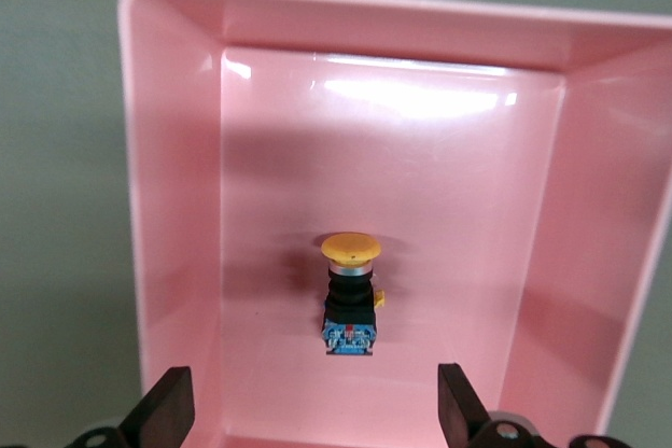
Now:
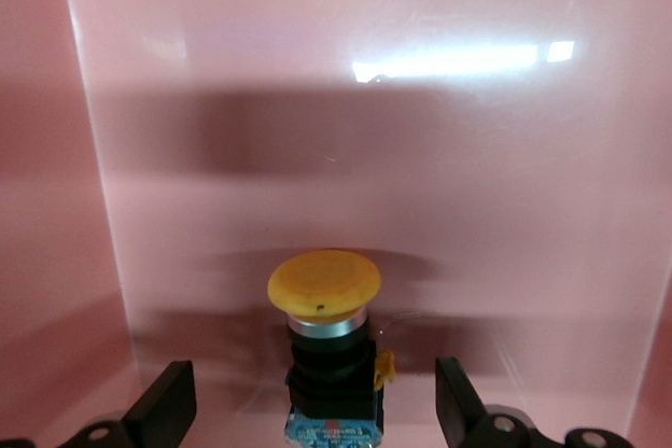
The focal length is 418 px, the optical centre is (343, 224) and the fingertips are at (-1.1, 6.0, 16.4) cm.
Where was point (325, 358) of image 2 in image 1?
[350, 287]
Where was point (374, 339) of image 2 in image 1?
[372, 285]
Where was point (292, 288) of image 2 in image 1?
[337, 248]
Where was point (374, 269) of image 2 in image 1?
[377, 242]
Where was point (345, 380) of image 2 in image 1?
[359, 302]
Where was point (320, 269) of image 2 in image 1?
[349, 240]
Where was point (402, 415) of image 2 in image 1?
[385, 335]
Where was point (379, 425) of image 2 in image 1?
[375, 330]
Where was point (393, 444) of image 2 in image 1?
[379, 353]
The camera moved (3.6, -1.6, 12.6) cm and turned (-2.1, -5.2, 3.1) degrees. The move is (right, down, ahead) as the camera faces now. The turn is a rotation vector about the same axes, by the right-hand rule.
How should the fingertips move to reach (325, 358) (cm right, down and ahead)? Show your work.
Match in image 1: (350, 287)
Lens distortion: small
Corrected for the turn = (350, 287) rotated by (2.1, 5.2, -3.1) degrees = (391, 270)
Shift in y = 270 - 358 = -88 px
Pixels from centre = 270 - 224 = 46 px
Depth = (focal length · move down - pixels from centre · move ahead) / shift = (418 · (-1.6) - 46 · 12.6) / (-88) = (-668.8 - 579.6) / (-88) = -1248.4 / (-88) = 14.2 cm
Right of the camera = (x - centre x) · depth / focal length = (325 - 343) · 14.2 / 418 = -0.6 cm
Down from the camera = (y - centre y) · depth / focal length = (358 - 224) · 14.2 / 418 = 4.6 cm
From the fingertips = (right, down, depth) - fingertips = (-0.6, 4.6, 14.2) - (-1.1, 6.0, 16.4) = (0.5, -1.4, -2.2) cm
Would closing now pinch that exact spot? maybe
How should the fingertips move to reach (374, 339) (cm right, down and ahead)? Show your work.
Match in image 1: (372, 285)
Lens distortion: small
Corrected for the turn = (372, 285) rotated by (2.1, 5.2, -3.1) degrees = (413, 267)
Shift in y = 267 - 339 = -72 px
Pixels from centre = 267 - 224 = 43 px
Depth = (focal length · move down - pixels from centre · move ahead) / shift = (418 · (-1.6) - 43 · 12.6) / (-72) = (-668.8 - 541.8) / (-72) = -1210.6 / (-72) = 16.8 cm
Right of the camera = (x - centre x) · depth / focal length = (374 - 343) · 16.8 / 418 = 1.2 cm
Down from the camera = (y - centre y) · depth / focal length = (339 - 224) · 16.8 / 418 = 4.6 cm
From the fingertips = (right, down, depth) - fingertips = (1.2, 4.6, 16.8) - (-1.1, 6.0, 16.4) = (2.3, -1.4, 0.4) cm
Would closing now pinch that exact spot? maybe
